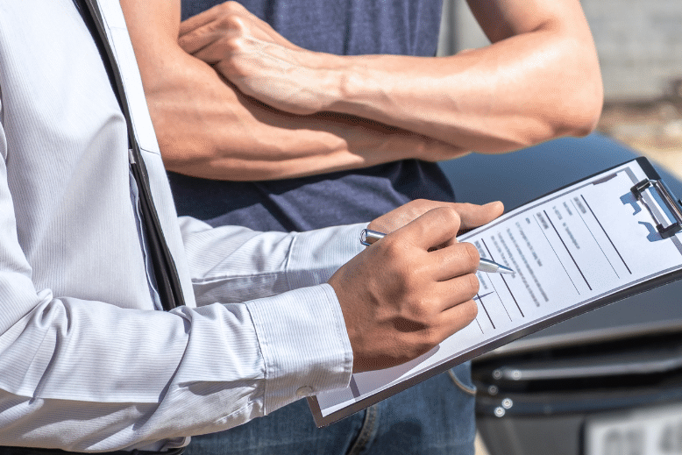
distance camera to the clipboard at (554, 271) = 1.42 m
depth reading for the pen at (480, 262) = 1.44 m
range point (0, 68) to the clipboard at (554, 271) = 0.47 m
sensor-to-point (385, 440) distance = 1.59 m
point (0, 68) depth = 1.25 m
